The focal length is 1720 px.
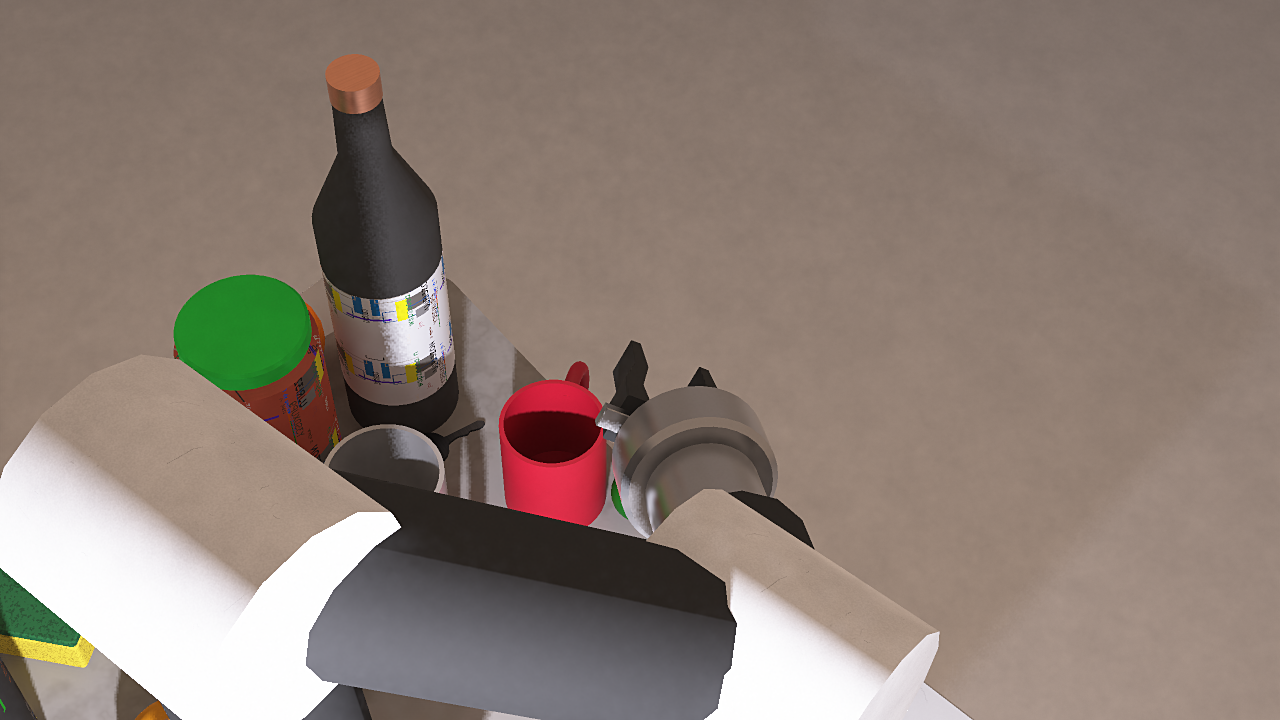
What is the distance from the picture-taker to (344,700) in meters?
0.74

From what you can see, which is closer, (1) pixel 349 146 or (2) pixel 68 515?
(2) pixel 68 515

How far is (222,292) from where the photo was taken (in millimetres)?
1052

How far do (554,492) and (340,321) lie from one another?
0.17m

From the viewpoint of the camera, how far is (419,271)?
104.5cm

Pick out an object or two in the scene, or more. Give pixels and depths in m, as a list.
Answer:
- bottle (383,264): 1.024 m

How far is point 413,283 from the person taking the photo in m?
1.05

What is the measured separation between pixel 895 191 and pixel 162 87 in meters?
1.08

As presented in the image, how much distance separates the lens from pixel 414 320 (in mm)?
1074

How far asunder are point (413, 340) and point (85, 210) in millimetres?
1443

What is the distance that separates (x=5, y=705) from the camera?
914mm

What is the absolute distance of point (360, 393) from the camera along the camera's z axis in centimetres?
113.7

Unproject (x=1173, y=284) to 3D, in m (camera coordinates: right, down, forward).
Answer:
(0.720, -0.102, 2.324)

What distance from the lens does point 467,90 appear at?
8.304ft

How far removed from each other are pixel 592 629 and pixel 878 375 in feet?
5.21

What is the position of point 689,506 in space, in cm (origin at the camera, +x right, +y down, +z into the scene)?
(2.1, 6.2, 73.3)

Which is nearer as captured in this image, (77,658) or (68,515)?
(68,515)

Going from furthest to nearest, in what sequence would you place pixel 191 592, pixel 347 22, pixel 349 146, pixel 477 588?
pixel 347 22, pixel 349 146, pixel 477 588, pixel 191 592
